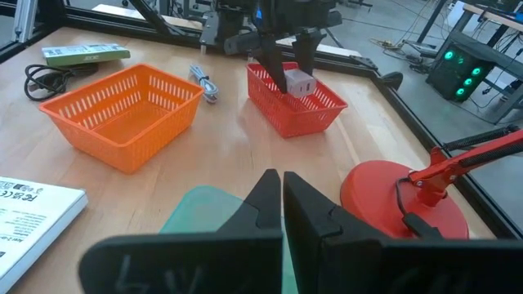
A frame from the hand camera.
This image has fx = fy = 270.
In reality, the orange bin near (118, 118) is 150 millimeters wide.
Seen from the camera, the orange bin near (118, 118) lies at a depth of 367 millimeters.
